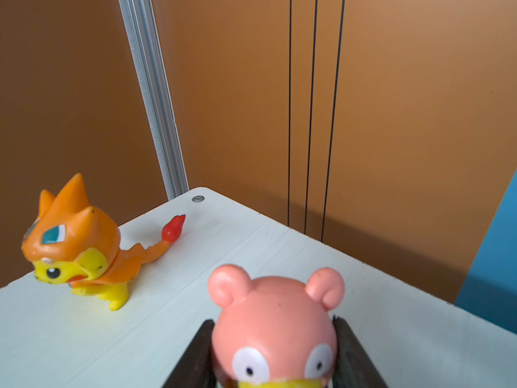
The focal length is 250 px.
> How far am I from the creature at [273, 333], measured at the fingertips (cm)? Number only.
3.0
